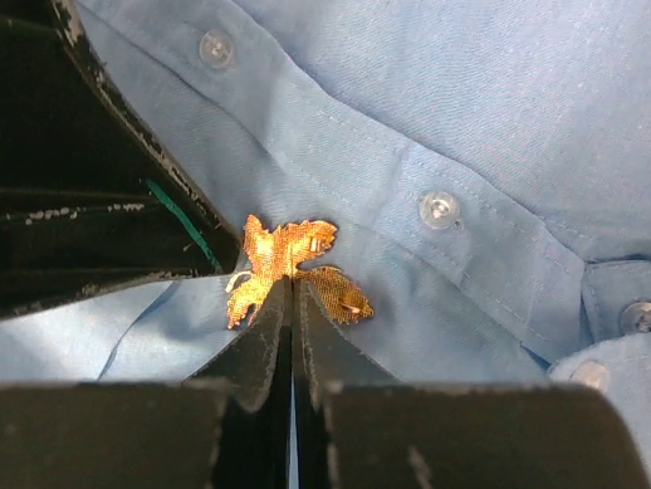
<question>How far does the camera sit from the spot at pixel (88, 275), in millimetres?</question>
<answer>roughly 122 mm</answer>
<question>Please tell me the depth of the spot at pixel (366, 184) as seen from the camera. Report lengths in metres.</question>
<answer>roughly 0.143 m</answer>
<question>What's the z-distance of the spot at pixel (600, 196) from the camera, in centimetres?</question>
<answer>roughly 13.1 cm</answer>
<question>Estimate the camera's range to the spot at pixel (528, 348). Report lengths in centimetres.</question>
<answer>roughly 13.6 cm</answer>
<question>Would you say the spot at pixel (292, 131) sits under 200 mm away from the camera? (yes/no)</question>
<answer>yes</answer>
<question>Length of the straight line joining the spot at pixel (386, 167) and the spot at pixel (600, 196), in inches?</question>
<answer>roughly 2.2 in</answer>
